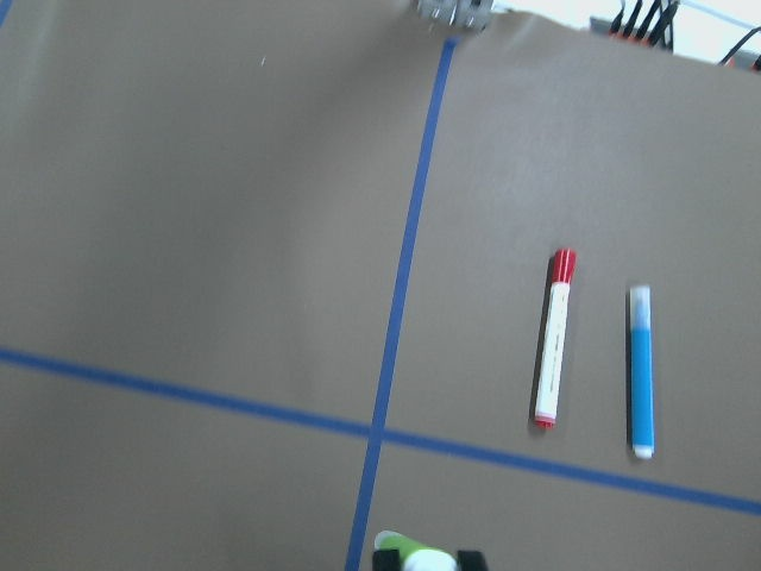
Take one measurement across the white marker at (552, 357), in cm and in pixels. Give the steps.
Actual span ~ 14.6 cm
Opposite edges: (543, 427), (566, 249)
Span in pixels = sqrt((566 - 543)**2 + (427 - 249)**2) = 179 px
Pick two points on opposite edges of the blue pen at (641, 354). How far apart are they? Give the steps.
Actual span ~ 13.8 cm
Opposite edges: (640, 286), (643, 458)
Span in pixels = sqrt((643 - 640)**2 + (458 - 286)**2) = 172 px
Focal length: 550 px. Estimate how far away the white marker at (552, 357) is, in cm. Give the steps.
Depth = focal length * actual span / span in pixels = 550 * 14.6 / 179 = 44.9 cm
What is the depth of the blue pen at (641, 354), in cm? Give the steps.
Depth = focal length * actual span / span in pixels = 550 * 13.8 / 172 = 44.1 cm
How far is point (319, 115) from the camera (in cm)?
47.0
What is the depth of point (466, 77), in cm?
49.0
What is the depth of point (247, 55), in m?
0.477
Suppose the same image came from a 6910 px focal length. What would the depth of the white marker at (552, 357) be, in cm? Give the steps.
Depth = focal length * actual span / span in pixels = 6910 * 14.6 / 179 = 563.6 cm
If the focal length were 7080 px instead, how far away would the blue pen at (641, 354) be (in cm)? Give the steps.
Depth = focal length * actual span / span in pixels = 7080 * 13.8 / 172 = 568.0 cm
